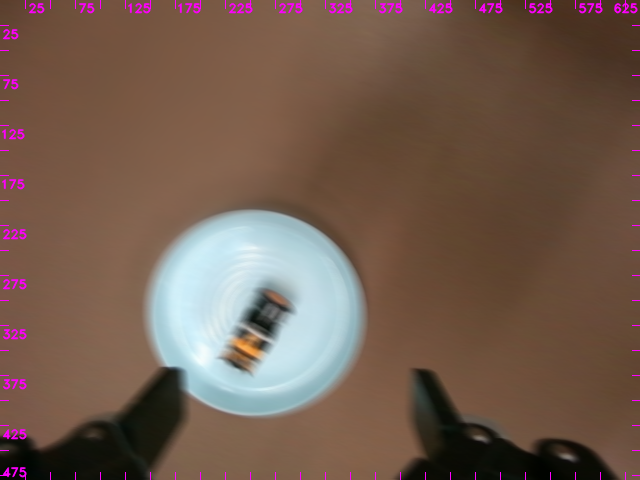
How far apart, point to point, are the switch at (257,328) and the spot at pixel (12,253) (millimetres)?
approx. 230 mm
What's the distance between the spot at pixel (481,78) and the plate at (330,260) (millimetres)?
approx. 206 mm
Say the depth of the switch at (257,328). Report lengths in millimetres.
approx. 321 mm
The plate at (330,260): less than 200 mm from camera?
no
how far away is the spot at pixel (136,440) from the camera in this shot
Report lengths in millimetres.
approx. 113 mm
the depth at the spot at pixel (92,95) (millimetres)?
approx. 325 mm
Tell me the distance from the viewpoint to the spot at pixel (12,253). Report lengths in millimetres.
approx. 340 mm
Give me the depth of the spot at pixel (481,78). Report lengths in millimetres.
approx. 336 mm
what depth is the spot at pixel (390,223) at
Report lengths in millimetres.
approx. 350 mm
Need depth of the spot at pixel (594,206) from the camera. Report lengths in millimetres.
approx. 356 mm
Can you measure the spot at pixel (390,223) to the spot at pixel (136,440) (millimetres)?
approx. 275 mm
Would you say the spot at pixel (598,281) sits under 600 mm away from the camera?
yes
